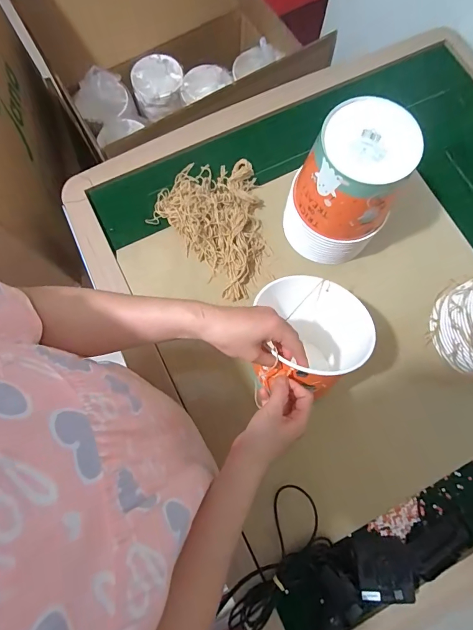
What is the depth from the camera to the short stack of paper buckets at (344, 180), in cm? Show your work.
Edge pixels: (394, 101), (310, 260)
True size across the view ≈ 28.5 cm
Apparent size = √((394 - 310)² + (260 - 101)²) = 180 px
Focal length ≈ 360 px
Distance = focal length × true size / apparent size = 360 × 28.5 / 180 = 57.0 cm
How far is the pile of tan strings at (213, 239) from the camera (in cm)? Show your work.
Edge pixels: (239, 160), (239, 300)
True size across the view ≈ 26.2 cm
Apparent size = 300 - 160 = 140 px
Distance = focal length × true size / apparent size = 360 × 26.2 / 140 = 67.4 cm
